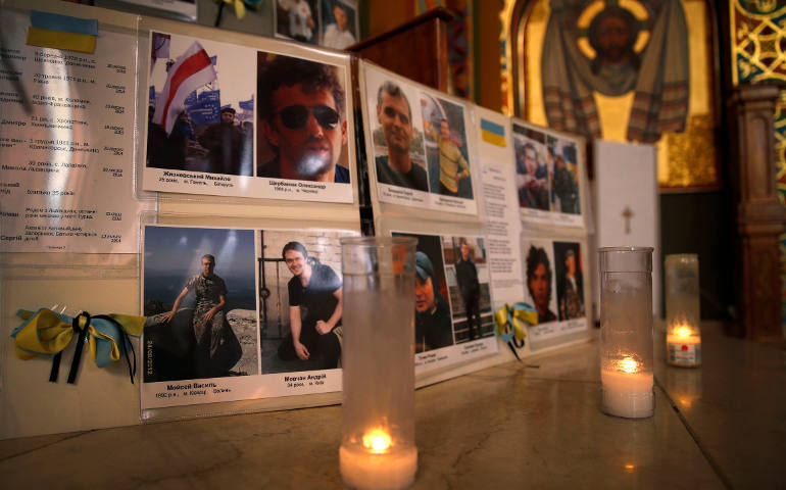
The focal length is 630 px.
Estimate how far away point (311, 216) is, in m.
0.810
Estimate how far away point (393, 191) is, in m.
0.883
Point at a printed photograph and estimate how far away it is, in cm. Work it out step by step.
Position in the image: (199, 303)
Opposite edges: (197, 228), (199, 377)
Apparent size = √((199 − 197)² + (377 − 228)²) = 149 px
Actual size ≈ 17.4 cm
Depth = focal length × actual size / apparent size = 630 × 17.4 / 149 = 73.6 cm
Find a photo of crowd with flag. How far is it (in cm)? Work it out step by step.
Position in the image: (198, 95)
Opposite edges: (176, 35), (240, 174)
Apparent size = √((240 − 176)² + (174 − 35)²) = 153 px
Actual size ≈ 18.5 cm
Depth = focal length × actual size / apparent size = 630 × 18.5 / 153 = 76.2 cm
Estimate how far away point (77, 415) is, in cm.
67.0
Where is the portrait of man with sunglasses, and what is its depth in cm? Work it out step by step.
Position in the image: (301, 119)
Opposite edges: (288, 56), (314, 180)
Apparent size = √((314 − 288)² + (180 − 56)²) = 127 px
Actual size ≈ 16.6 cm
Depth = focal length × actual size / apparent size = 630 × 16.6 / 127 = 82.3 cm
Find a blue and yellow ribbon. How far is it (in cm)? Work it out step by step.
Position in the image: (84, 326)
Opposite edges: (11, 335), (140, 334)
Apparent size = √((140 − 11)² + (335 − 334)²) = 129 px
Actual size ≈ 13.7 cm
Depth = focal length × actual size / apparent size = 630 × 13.7 / 129 = 66.9 cm
